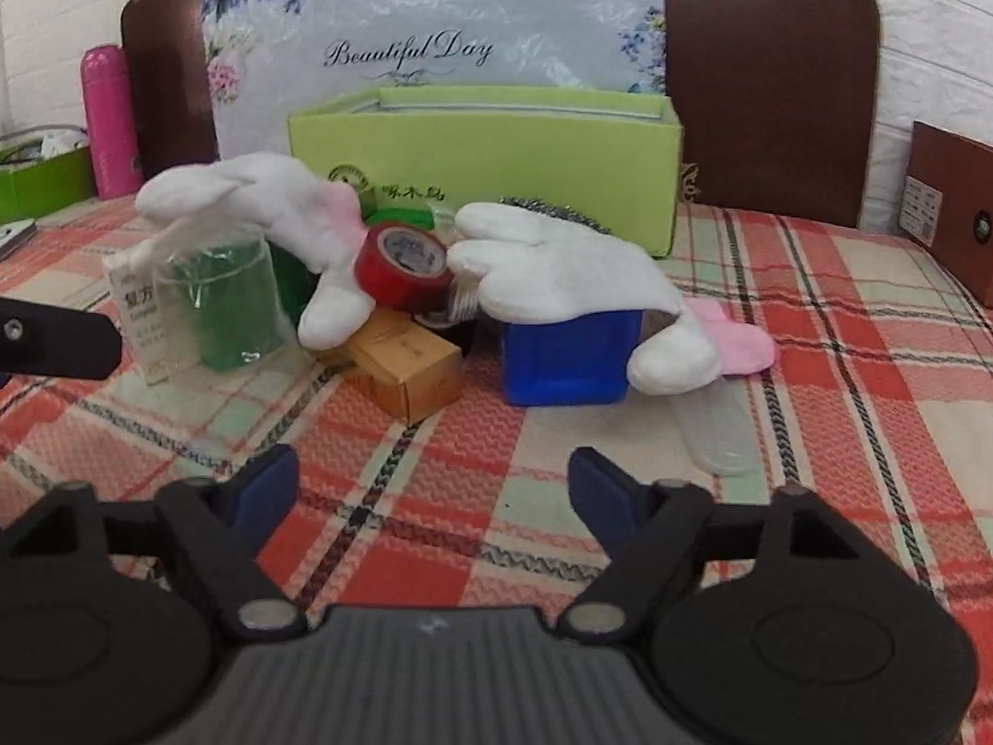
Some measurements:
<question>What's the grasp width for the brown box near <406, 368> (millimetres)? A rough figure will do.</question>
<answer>about 50 millimeters</answer>
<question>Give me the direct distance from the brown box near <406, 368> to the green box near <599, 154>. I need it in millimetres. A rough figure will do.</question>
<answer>about 196 millimeters</answer>
